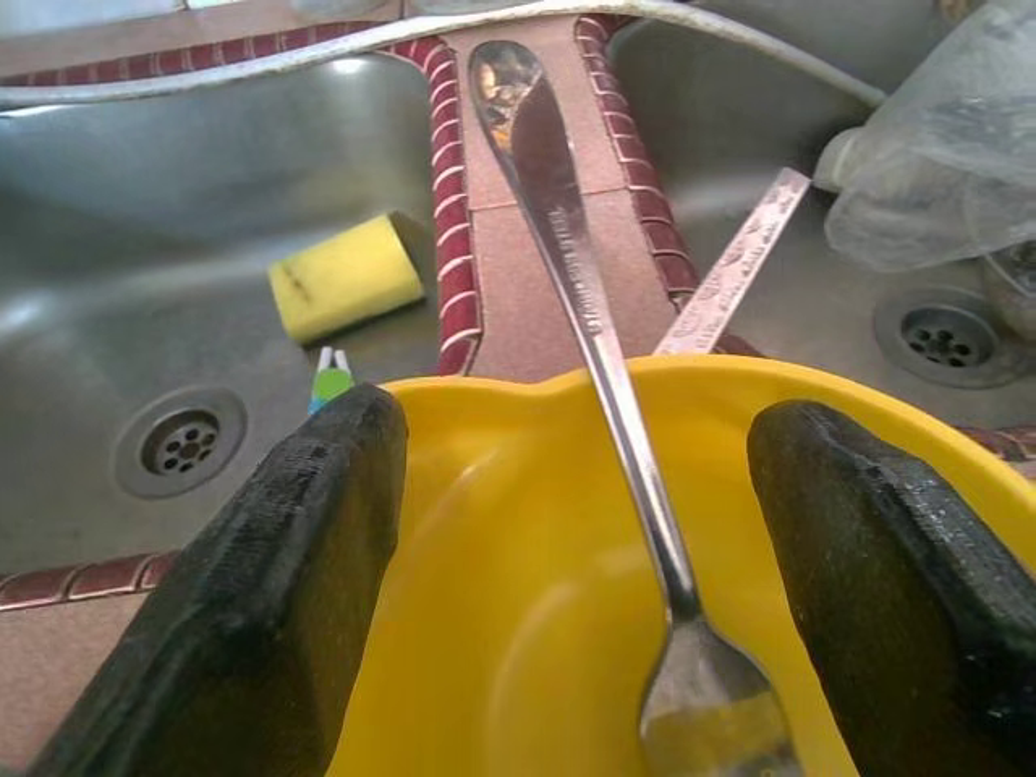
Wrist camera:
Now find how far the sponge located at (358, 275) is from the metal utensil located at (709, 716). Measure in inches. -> 14.7
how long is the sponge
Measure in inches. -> 3.6
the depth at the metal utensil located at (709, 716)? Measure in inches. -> 4.0
